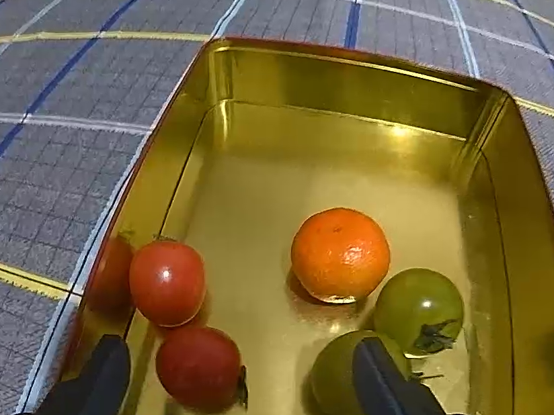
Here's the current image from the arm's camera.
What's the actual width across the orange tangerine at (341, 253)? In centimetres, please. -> I'd put it at 4.0 cm.
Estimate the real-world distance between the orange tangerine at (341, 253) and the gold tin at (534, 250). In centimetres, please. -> Just about 9.5 cm.
